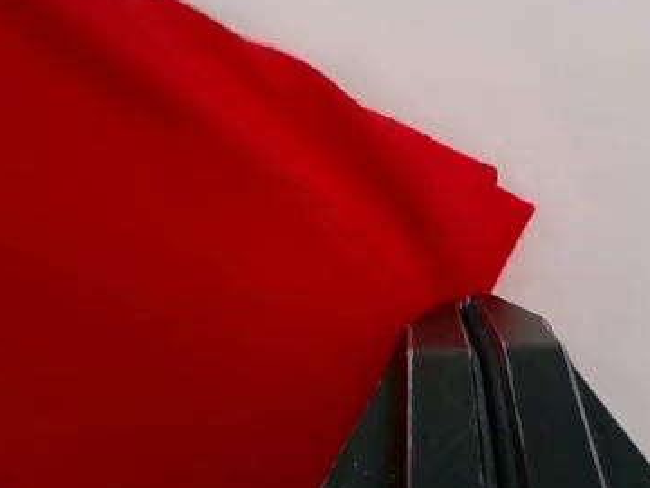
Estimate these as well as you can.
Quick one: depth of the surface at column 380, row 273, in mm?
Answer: 97
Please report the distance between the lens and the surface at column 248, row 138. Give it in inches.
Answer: 4.1
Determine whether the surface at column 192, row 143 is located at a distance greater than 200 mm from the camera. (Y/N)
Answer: N
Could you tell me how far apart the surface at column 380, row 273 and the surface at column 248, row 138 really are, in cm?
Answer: 2.8
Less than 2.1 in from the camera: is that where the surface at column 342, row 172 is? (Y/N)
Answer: N
